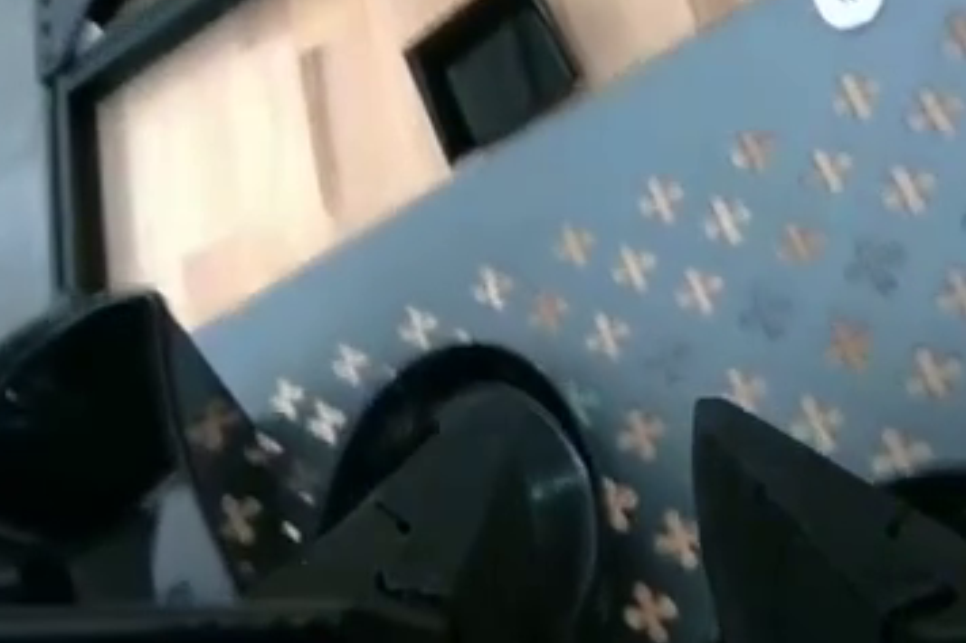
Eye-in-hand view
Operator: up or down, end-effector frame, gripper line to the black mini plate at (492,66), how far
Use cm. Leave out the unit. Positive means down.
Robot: -1.5
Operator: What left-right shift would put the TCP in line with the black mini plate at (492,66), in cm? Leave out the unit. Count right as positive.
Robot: -2.8
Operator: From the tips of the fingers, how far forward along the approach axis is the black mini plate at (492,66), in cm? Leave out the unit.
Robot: 26.4
